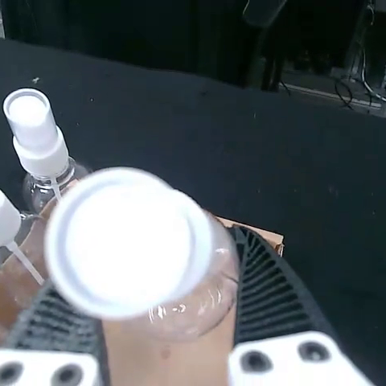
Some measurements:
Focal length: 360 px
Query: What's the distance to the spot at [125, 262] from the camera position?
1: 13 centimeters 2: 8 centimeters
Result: 2
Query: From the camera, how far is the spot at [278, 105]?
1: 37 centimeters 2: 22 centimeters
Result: 1
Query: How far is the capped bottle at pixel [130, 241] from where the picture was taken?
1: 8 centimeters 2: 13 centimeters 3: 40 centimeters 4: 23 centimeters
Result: 1
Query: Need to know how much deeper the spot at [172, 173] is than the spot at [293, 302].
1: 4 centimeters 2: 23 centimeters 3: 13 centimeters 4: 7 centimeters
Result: 2
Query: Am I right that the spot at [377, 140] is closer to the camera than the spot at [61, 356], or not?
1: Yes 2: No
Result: 2
